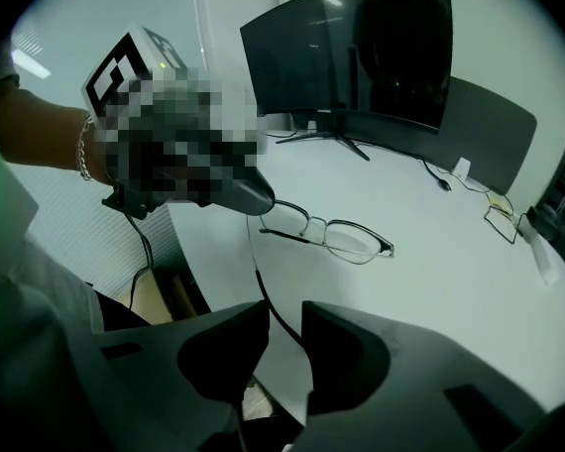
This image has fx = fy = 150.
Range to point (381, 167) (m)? ~0.320 meters
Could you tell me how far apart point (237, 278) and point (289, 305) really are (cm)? ~6.9 centimeters
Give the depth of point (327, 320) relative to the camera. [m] ~0.075 meters
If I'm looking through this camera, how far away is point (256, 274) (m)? ~0.167 meters
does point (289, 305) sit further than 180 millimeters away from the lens no
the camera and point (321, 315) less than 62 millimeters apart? no
